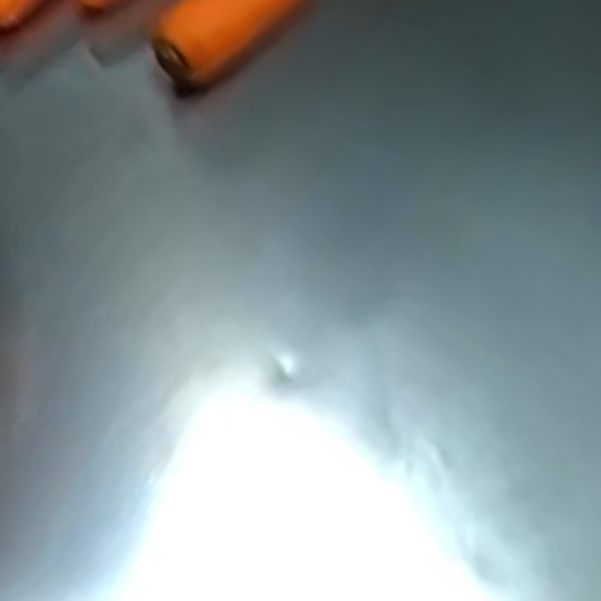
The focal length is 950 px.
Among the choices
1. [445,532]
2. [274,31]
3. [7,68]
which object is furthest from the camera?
[274,31]

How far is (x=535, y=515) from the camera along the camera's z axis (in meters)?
0.484

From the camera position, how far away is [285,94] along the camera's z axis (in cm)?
81.7

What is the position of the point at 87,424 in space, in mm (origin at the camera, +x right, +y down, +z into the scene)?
(-121, 71, 529)

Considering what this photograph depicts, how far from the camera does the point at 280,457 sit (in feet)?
1.672

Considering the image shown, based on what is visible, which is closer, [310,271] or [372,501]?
[372,501]

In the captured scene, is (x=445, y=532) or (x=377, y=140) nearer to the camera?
(x=445, y=532)

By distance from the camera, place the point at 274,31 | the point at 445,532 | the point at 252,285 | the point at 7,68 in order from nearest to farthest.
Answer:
the point at 445,532 < the point at 252,285 < the point at 7,68 < the point at 274,31

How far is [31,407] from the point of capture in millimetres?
529

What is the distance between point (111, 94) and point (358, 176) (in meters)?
0.284

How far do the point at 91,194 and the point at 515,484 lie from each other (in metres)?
0.289

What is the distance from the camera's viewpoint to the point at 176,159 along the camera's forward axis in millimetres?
571

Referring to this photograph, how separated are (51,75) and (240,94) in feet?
0.834

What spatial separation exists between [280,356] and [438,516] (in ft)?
0.376

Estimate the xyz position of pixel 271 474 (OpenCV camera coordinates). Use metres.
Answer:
(-0.016, 0.093, 0.510)

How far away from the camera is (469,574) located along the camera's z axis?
47.9cm

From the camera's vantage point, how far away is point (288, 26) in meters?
0.788

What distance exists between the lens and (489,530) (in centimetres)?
48.3

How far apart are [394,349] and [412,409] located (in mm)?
34

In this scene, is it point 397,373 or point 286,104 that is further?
point 286,104

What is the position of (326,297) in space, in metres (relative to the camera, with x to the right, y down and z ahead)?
(0.014, -0.002, 0.526)

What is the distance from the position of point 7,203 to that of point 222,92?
316 mm

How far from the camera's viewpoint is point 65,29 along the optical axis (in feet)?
1.993
